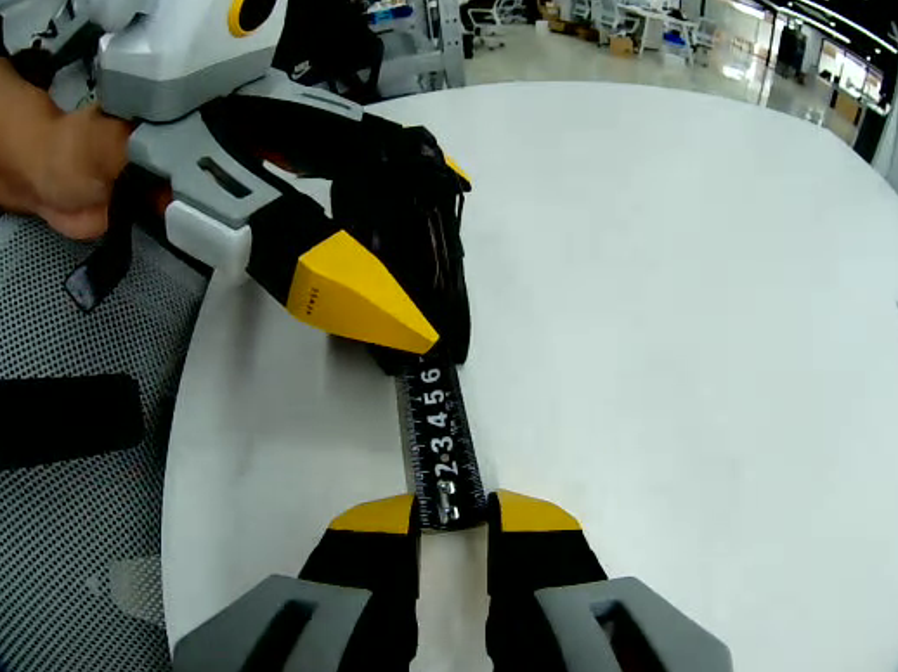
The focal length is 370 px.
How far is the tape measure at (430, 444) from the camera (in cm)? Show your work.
Physical size ~ 2.2 cm
Endpoints: (405, 450), (470, 435)
Apparent size = sqrt((470 - 405)**2 + (450 - 435)**2) = 67 px
Distance = focal length * physical size / apparent size = 370 * 2.2 / 67 = 12.1 cm
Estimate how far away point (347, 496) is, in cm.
12.8
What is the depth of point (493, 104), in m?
0.366
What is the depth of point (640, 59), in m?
2.876
